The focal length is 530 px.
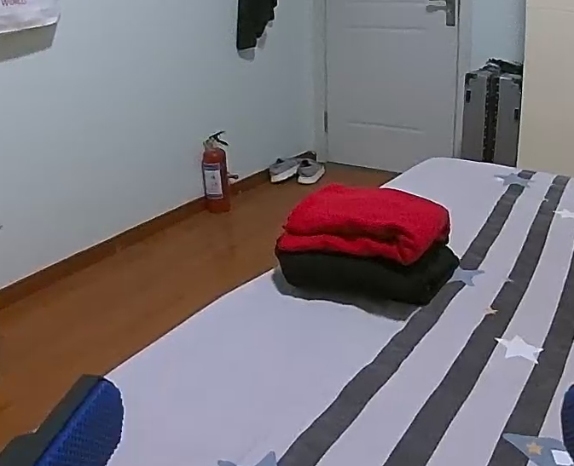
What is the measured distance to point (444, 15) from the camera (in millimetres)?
2337

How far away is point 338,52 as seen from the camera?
9.024ft

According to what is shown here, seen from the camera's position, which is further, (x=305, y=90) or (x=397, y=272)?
(x=305, y=90)

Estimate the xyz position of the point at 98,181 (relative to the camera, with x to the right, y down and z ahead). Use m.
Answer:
(-0.729, -0.195, 1.927)

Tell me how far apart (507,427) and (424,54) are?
7.549 ft

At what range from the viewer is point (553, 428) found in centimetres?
49.7

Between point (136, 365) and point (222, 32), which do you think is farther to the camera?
point (222, 32)

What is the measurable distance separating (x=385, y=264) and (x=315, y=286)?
4.95 inches

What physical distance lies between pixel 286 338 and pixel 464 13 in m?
2.152

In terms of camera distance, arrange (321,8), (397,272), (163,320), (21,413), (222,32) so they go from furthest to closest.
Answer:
1. (321,8)
2. (222,32)
3. (163,320)
4. (21,413)
5. (397,272)

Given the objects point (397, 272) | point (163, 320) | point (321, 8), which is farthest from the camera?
point (321, 8)

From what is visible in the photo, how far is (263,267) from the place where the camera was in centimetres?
190.3

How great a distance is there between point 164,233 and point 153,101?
0.553 metres

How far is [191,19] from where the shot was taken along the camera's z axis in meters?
2.124

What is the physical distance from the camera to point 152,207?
86.11 inches

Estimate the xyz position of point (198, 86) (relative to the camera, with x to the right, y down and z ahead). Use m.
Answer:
(-0.403, -0.647, 2.255)

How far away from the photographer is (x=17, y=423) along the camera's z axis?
1.146m

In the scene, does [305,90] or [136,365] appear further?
[305,90]

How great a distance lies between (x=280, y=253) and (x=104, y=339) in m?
0.911

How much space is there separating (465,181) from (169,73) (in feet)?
4.510

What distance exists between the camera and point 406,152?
2723 millimetres

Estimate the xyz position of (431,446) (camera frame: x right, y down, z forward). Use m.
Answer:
(0.145, 0.224, 0.501)

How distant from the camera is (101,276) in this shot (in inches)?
73.53
